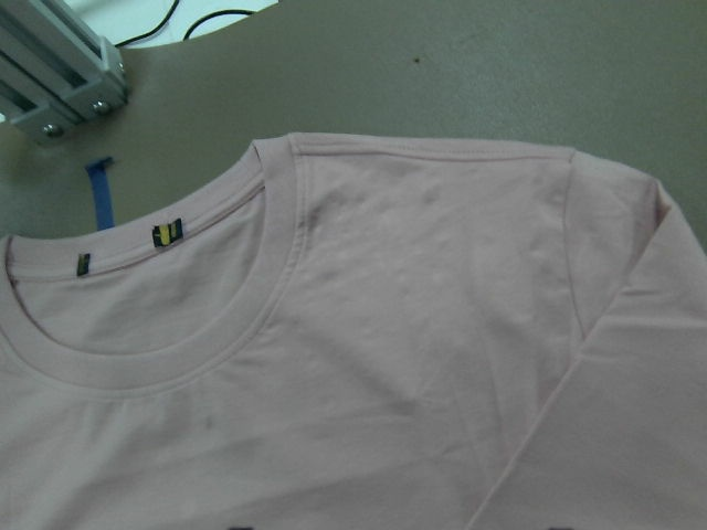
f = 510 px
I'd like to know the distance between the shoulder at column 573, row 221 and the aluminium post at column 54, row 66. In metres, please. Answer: 0.265 metres
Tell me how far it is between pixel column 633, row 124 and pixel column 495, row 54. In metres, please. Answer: 0.073 metres
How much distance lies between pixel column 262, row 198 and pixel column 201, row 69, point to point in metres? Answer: 0.098 metres
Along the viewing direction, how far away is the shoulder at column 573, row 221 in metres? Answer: 0.217 metres
